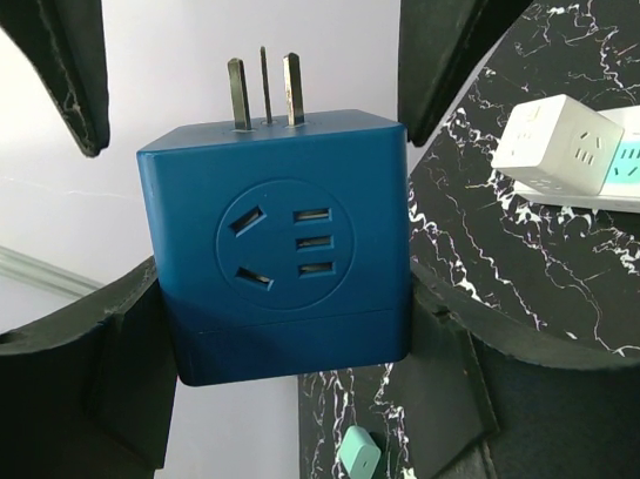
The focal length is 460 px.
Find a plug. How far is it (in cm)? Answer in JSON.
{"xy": [278, 214], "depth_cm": 9.9}
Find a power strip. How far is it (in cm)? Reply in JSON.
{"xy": [637, 186], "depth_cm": 31.8}
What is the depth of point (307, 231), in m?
0.10
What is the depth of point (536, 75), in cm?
53.2
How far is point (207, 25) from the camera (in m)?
0.62
